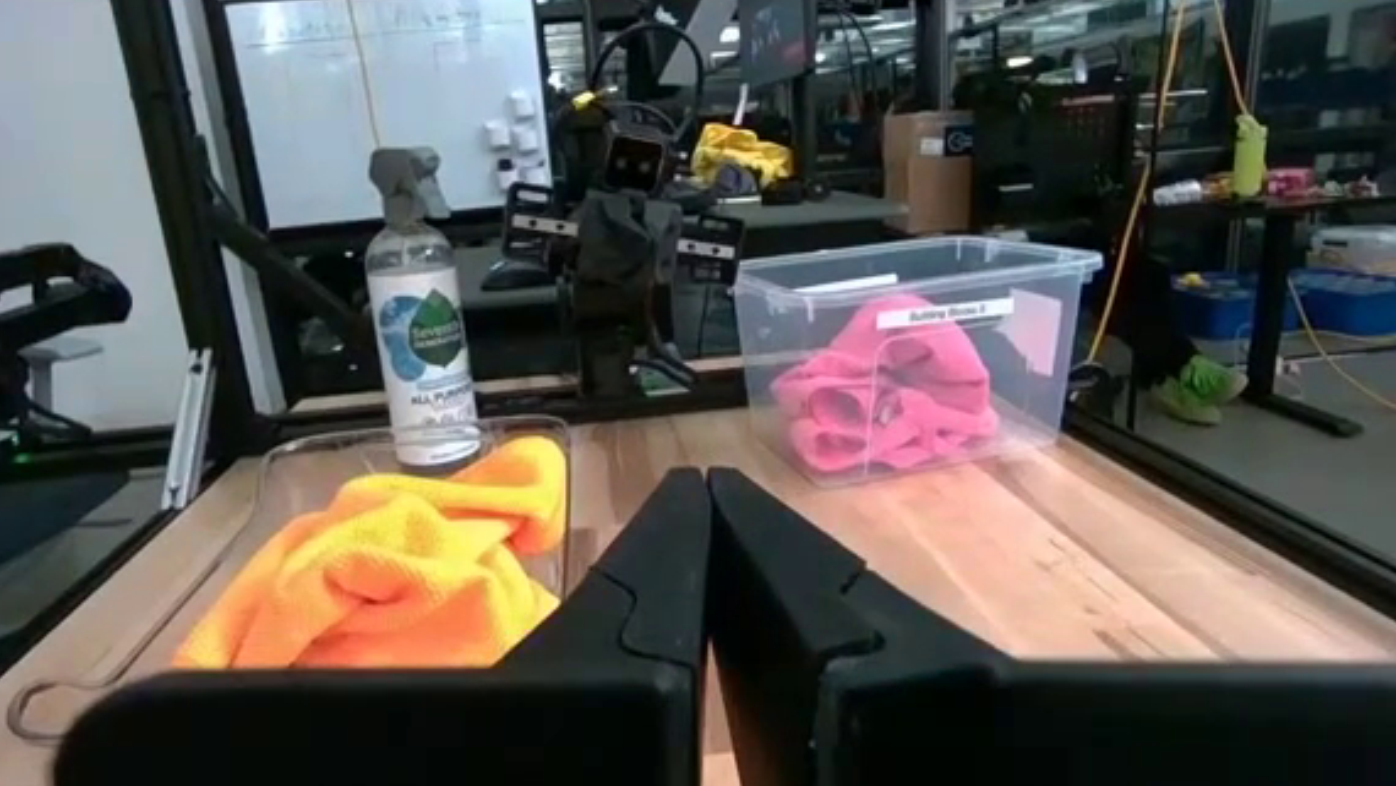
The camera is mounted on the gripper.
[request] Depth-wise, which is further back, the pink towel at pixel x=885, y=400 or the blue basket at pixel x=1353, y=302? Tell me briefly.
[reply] The more distant is the blue basket.
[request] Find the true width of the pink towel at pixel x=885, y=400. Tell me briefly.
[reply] Roughly 0.5 feet.
